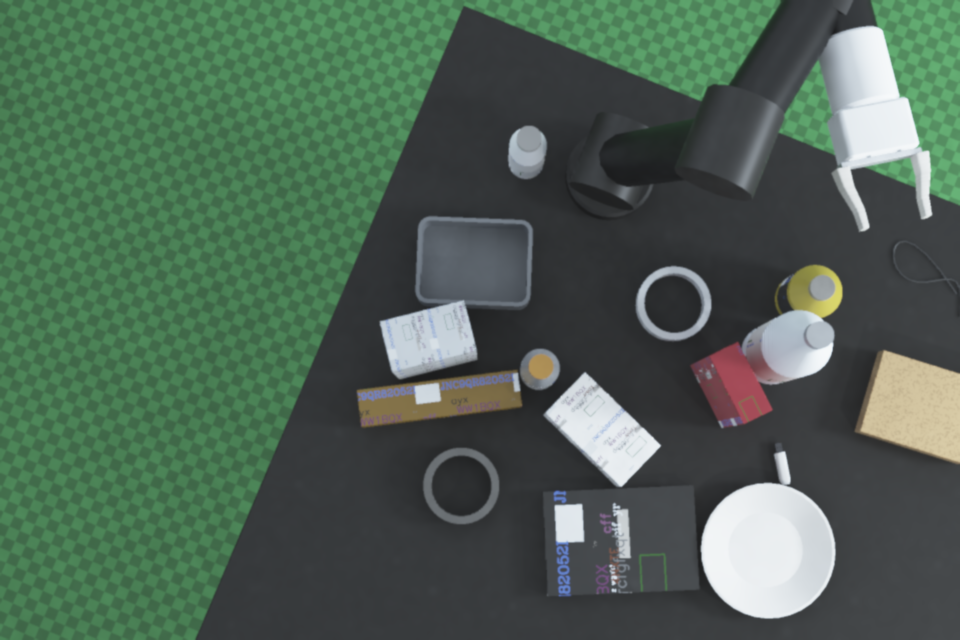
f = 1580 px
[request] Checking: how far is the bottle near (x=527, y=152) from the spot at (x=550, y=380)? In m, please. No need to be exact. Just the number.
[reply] 0.3
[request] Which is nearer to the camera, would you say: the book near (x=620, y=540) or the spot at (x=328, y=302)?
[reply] book near (x=620, y=540)
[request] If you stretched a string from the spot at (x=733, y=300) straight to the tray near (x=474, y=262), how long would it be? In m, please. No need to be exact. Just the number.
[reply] 0.3
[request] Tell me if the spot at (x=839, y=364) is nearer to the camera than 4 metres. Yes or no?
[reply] yes
